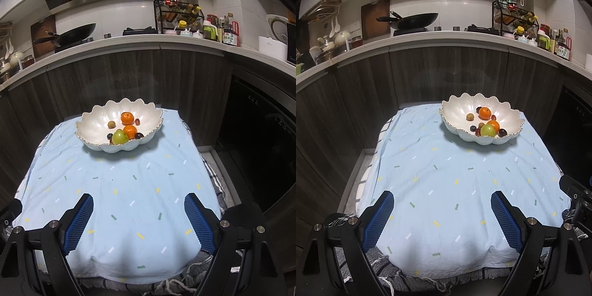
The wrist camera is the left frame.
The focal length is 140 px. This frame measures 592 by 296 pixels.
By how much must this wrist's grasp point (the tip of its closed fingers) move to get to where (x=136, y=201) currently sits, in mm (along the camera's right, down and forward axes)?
(-17, 70, 160)

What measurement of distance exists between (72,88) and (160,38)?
1.659 feet

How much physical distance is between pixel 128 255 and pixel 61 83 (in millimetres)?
786

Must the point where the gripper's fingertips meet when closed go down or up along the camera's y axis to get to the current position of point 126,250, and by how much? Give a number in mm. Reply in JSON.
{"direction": "down", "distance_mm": 140}

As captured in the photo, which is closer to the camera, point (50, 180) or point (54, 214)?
point (54, 214)

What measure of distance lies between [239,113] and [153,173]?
0.615m

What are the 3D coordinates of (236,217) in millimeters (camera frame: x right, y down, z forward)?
(194, 144, 229)

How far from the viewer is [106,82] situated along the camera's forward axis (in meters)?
0.635

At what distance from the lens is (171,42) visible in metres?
0.526

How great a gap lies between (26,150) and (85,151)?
753mm

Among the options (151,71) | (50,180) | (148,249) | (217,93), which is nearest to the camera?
(148,249)

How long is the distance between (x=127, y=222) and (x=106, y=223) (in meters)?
0.043

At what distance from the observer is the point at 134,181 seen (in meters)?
0.329

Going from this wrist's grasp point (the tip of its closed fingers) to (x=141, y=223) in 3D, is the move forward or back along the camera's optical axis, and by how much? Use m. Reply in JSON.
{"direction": "forward", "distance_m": 0.120}

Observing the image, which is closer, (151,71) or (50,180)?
(50,180)

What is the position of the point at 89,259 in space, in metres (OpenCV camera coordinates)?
(-0.105, 0.203, 0.180)

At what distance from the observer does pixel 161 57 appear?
579 mm

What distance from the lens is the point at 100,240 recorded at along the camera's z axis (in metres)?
0.215

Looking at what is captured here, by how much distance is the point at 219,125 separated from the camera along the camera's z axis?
32.91 inches

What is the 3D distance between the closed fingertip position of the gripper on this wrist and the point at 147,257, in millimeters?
162

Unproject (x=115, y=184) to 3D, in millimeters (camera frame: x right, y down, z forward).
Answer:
(-77, 88, 322)

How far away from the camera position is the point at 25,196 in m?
0.272

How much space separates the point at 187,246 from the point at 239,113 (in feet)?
2.283

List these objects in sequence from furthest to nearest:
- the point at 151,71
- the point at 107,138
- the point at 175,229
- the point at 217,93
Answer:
the point at 217,93 > the point at 151,71 > the point at 107,138 > the point at 175,229

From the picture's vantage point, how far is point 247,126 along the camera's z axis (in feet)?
1.906

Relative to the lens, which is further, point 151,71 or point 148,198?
point 151,71

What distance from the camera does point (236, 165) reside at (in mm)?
715
